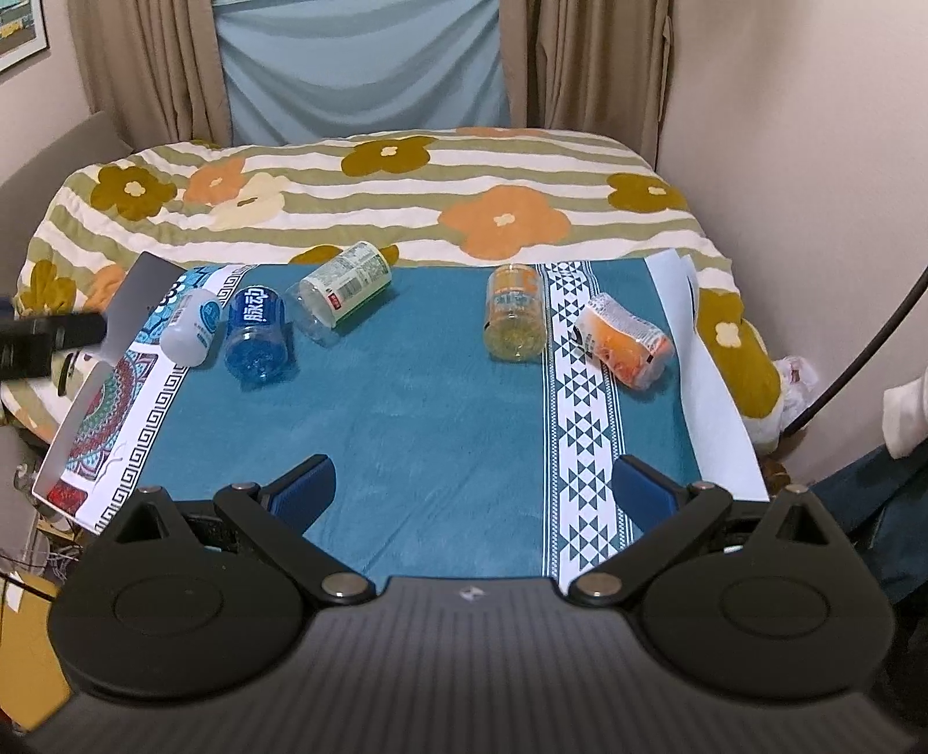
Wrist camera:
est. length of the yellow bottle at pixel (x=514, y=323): 9.5 centimeters.
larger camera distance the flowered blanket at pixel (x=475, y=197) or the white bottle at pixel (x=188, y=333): The flowered blanket.
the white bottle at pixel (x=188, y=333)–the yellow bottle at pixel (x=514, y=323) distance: 34.2 centimeters.
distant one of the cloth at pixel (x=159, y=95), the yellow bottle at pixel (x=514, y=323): The cloth.
